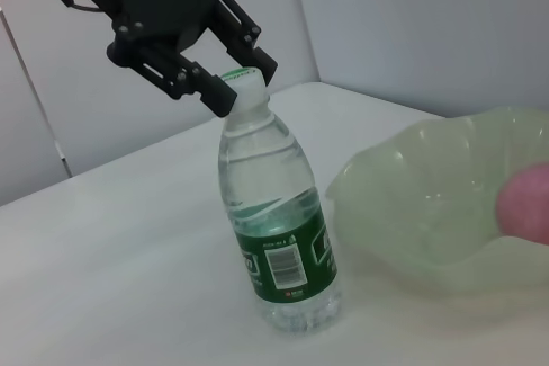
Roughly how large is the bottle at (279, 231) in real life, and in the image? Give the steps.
Physical size ≈ 18.4 cm
Edge pixels: (237, 70), (306, 331)
Apparent size = √((306 − 237)² + (331 − 70)²) = 270 px
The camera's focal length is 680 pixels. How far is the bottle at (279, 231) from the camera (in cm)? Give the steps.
Distance from the camera = focal length × physical size / apparent size = 680 × 18.4 / 270 = 46.3 cm
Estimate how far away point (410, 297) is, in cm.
47.2
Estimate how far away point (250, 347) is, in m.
0.469
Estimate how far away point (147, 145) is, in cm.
91.0
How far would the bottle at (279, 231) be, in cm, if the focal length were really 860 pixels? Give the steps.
Distance from the camera = focal length × physical size / apparent size = 860 × 18.4 / 270 = 58.6 cm
